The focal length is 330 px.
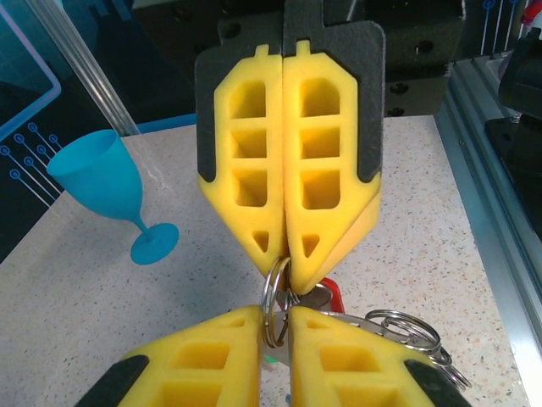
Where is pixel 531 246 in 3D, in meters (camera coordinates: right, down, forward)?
(0.260, 0.043, 0.326)

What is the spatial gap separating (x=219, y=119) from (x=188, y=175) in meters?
0.507

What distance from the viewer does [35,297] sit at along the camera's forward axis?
0.465 meters

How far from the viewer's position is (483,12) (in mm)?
547

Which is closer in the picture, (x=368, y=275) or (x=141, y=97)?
(x=368, y=275)

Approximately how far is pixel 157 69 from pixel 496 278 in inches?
28.35

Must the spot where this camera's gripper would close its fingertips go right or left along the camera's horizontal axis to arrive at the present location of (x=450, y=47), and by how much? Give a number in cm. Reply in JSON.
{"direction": "right", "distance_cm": 5.8}

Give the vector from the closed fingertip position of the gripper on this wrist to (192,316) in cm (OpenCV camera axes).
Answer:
(-8.9, 9.4, 27.7)

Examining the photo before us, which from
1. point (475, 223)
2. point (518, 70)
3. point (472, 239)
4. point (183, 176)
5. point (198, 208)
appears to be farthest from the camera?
point (183, 176)

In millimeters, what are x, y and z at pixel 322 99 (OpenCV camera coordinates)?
(14, -28, 91)

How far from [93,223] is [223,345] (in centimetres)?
56.9

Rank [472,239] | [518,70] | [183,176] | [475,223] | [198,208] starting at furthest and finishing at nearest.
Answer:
[183,176], [198,208], [475,223], [472,239], [518,70]

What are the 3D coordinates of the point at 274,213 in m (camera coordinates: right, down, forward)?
(0.001, 0.003, 0.089)

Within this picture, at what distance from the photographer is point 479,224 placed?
1.199 ft

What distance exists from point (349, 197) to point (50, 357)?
0.449 meters

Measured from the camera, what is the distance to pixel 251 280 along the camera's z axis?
1.262ft

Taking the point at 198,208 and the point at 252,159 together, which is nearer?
the point at 252,159

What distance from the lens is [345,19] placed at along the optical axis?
83mm

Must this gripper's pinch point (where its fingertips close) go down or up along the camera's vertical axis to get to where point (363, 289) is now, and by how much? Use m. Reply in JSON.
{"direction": "down", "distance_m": 0.054}

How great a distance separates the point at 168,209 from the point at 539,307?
18.63 inches

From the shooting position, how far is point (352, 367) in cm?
7.2

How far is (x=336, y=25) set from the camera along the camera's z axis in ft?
0.273

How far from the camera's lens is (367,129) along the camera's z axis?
8.1cm

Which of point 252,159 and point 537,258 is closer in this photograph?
point 252,159

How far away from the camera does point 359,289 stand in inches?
13.31

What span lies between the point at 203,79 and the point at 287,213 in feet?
0.149

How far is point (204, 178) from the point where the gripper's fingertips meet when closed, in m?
0.046
